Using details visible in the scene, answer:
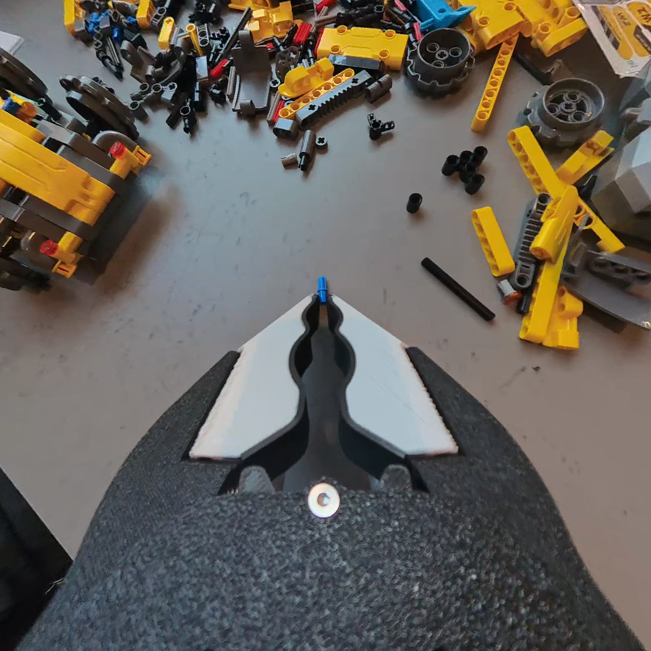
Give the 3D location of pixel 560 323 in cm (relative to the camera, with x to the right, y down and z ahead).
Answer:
(11.8, -0.1, 13.7)

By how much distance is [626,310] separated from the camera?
0.128 metres

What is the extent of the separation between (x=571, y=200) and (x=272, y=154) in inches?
6.70

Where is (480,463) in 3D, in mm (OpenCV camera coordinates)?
(35, 31, 62)

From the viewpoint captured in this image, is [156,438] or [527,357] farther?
[527,357]

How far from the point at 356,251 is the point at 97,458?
0.184m

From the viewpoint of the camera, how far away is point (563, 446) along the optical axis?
12.9cm

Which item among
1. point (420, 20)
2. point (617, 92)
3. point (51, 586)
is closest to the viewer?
point (617, 92)

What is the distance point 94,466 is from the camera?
148mm

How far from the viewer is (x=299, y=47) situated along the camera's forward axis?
0.615 ft

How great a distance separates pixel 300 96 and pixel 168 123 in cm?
9.3

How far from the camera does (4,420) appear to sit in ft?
0.519

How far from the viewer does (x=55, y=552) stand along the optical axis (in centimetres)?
25.0

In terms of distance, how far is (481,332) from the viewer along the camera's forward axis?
143 millimetres

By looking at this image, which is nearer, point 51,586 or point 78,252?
point 78,252

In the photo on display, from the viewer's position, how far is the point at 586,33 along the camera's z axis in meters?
0.170

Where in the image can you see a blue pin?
[322, 289]

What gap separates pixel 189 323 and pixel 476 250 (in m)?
0.169
